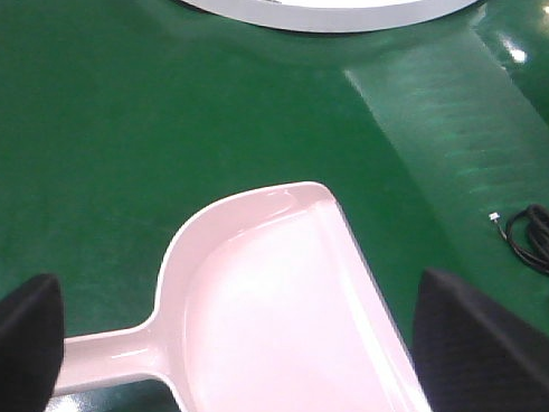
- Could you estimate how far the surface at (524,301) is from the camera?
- Approx. 0.434 meters
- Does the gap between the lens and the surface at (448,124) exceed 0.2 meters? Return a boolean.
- True
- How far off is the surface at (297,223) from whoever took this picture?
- Approx. 0.453 meters
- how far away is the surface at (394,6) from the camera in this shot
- Approx. 0.572 meters
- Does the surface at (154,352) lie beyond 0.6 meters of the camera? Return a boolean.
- False
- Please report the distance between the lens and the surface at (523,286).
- Approx. 0.441 meters
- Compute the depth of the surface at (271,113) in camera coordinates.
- Approx. 0.525 meters
